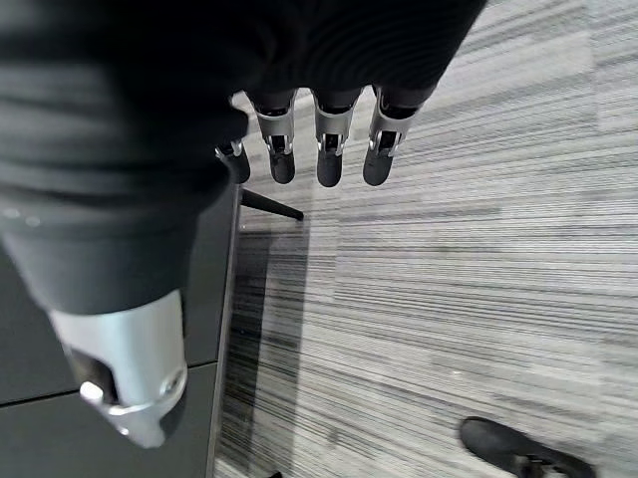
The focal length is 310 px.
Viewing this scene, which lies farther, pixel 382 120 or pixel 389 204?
pixel 389 204

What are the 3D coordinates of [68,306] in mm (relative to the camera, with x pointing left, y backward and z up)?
(42, -57, -9)

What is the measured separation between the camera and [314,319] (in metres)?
0.757

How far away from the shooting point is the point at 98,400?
72 mm

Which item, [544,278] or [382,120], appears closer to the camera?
[382,120]

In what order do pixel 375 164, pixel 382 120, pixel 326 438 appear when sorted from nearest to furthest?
pixel 382 120 → pixel 375 164 → pixel 326 438

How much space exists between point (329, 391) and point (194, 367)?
313mm

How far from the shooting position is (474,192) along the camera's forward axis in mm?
576

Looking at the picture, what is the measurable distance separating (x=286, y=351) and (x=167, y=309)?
76.4 centimetres

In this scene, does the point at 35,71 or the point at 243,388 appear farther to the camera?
the point at 243,388

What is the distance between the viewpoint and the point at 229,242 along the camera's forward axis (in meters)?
0.613

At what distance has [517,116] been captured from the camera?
548 mm

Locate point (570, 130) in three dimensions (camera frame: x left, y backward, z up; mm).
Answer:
(-423, -499, 196)

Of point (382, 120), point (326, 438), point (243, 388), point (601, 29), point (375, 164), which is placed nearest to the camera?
point (382, 120)

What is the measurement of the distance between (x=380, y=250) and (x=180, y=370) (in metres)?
0.627

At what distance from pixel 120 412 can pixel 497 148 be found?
0.662 m

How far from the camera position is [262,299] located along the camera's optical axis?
0.869 metres

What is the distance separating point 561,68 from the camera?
0.517 m

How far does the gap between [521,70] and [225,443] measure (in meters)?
1.102

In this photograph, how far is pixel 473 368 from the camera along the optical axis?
541 millimetres

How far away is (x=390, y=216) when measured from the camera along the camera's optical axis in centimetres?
67.3

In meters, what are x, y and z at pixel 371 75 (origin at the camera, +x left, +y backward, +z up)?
(-0.017, -0.081, 0.046)

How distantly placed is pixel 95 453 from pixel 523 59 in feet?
3.032
